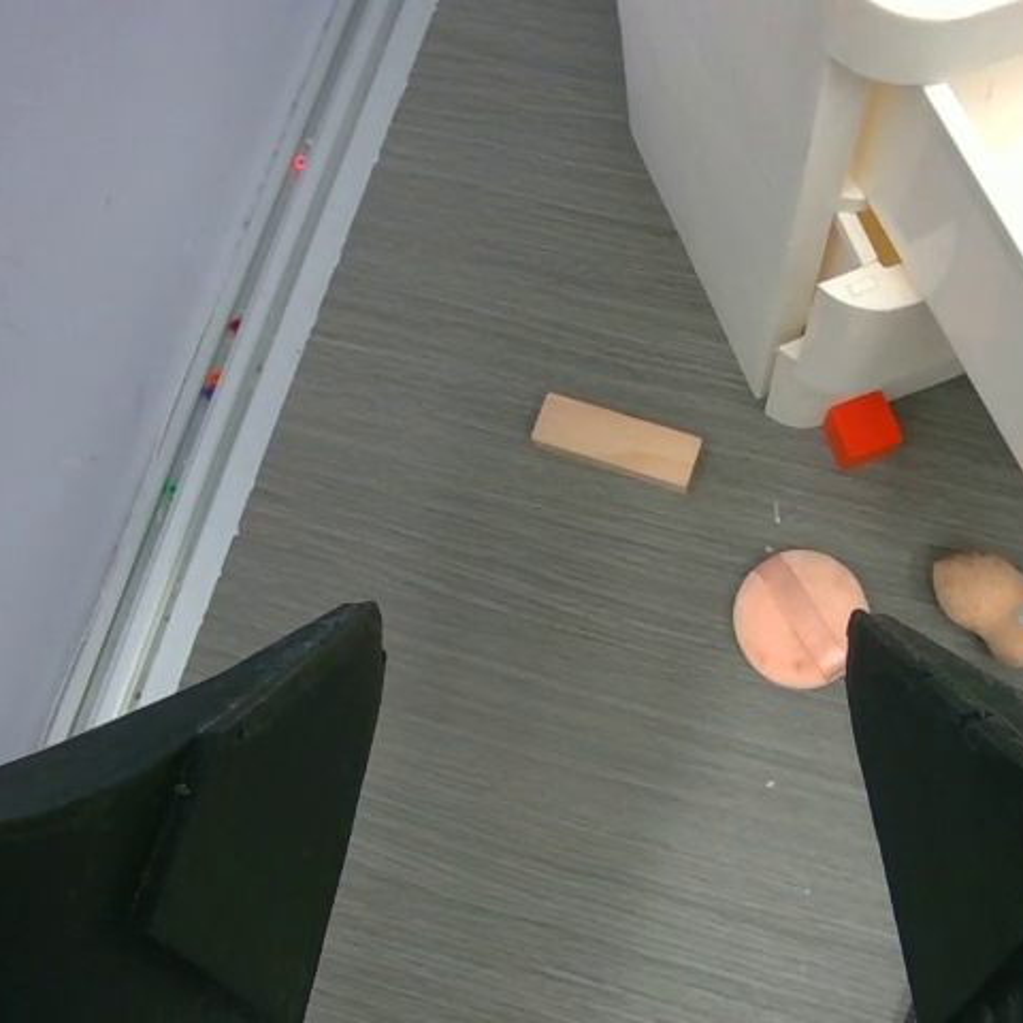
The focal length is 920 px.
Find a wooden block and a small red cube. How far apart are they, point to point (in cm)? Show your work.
Wooden block: at (629, 446), depth ≈ 41.8 cm
Small red cube: at (862, 425), depth ≈ 40.2 cm
Difference across the image ≈ 10.2 cm
Depth difference = 41.8 - 40.2 = 1.6 cm
Total distance = √(difference across the image² + depth difference²) = √(10.2² + 1.6²) = 10.3 cm
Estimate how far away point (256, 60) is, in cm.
48.8
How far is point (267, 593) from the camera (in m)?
0.428
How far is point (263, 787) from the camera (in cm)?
10.1
